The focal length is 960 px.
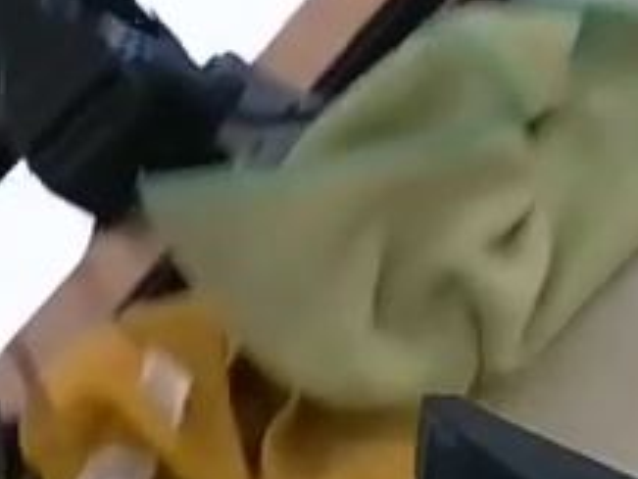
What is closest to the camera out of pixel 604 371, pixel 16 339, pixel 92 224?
pixel 604 371

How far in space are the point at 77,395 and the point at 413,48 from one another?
0.660 feet

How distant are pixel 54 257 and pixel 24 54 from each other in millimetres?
262

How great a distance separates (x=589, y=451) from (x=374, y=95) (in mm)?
154

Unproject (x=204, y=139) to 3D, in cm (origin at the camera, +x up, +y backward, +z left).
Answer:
(4.9, -47.1, 5.8)

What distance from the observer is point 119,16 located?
77.1 centimetres

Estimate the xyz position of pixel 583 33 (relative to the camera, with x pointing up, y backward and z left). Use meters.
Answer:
(0.086, -0.430, -0.107)

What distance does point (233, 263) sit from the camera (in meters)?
0.37

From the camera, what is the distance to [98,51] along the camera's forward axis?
42.8cm

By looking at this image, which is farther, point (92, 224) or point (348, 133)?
point (92, 224)

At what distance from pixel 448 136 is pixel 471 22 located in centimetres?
5.3

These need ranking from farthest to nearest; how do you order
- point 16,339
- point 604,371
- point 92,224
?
point 16,339, point 92,224, point 604,371

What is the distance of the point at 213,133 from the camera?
1.568ft

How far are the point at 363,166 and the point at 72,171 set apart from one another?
0.14 m

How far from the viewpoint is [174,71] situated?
45.4 cm

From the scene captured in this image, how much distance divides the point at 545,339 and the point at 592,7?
0.14m

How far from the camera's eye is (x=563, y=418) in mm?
373

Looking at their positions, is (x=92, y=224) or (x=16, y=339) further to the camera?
(x=16, y=339)

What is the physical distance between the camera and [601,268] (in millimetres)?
394

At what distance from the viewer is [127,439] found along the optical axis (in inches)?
16.14

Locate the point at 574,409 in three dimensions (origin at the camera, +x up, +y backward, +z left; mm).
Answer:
(-63, -373, -91)

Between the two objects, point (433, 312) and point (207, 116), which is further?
point (207, 116)

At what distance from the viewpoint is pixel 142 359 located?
1.318 ft
